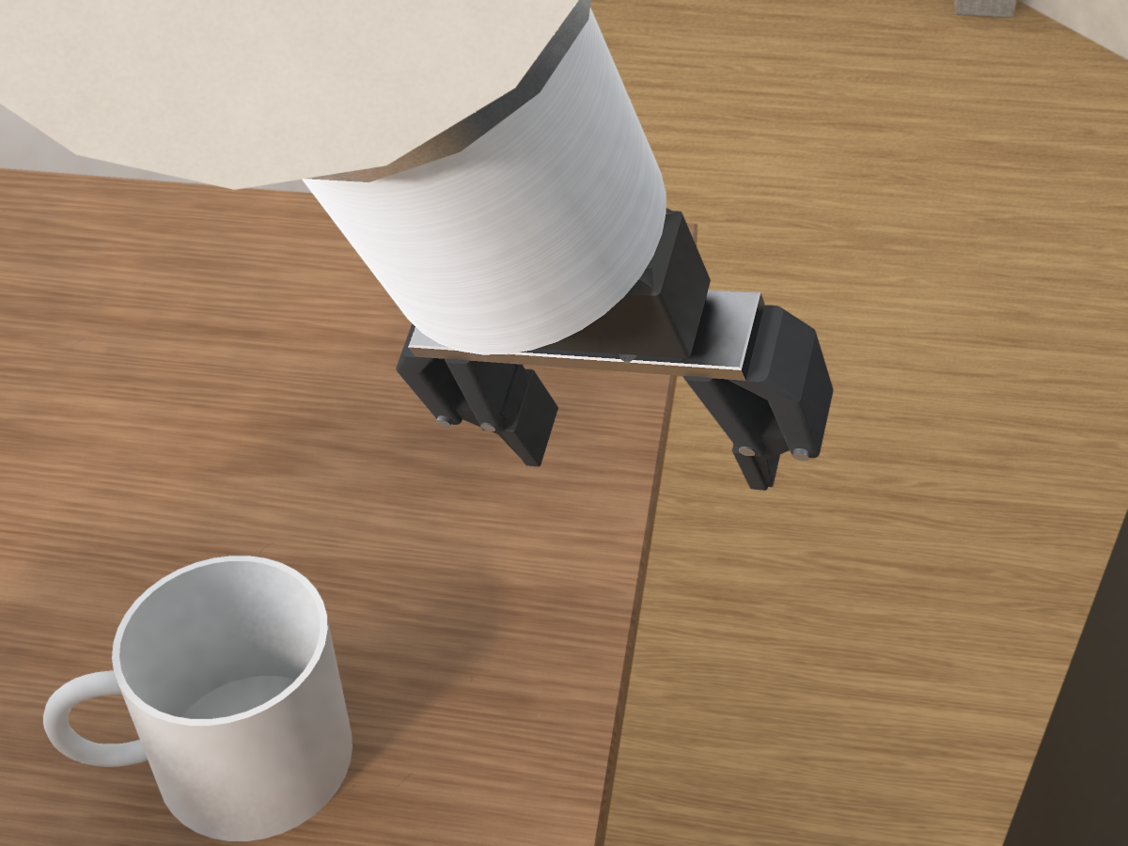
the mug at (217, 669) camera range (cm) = 67.4
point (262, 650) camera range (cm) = 67.3
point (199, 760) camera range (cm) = 58.4
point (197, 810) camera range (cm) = 61.5
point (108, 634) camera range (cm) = 71.2
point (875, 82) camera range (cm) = 275.3
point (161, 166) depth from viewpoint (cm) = 21.7
